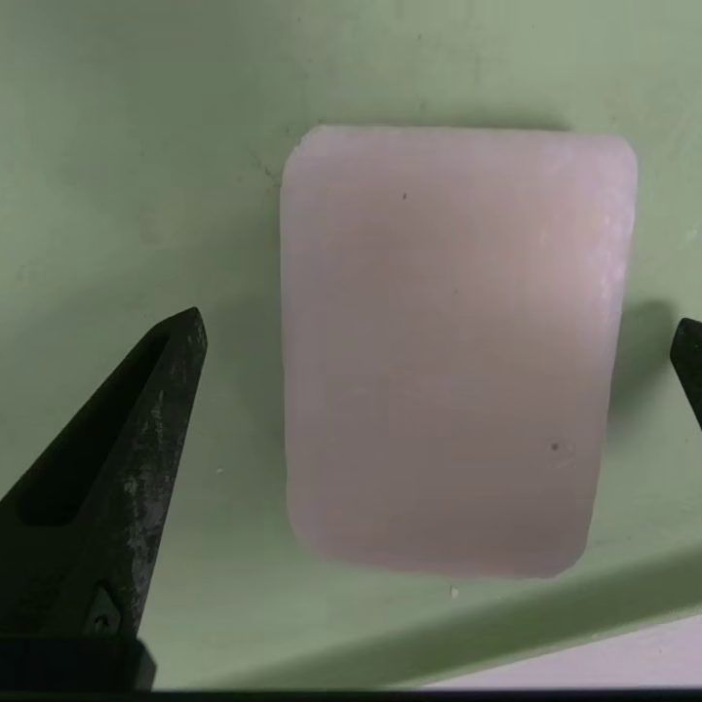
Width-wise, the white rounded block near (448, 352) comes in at 5.7 cm.
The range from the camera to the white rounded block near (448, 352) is 10.6 cm.
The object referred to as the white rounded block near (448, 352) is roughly 8.0 cm long.
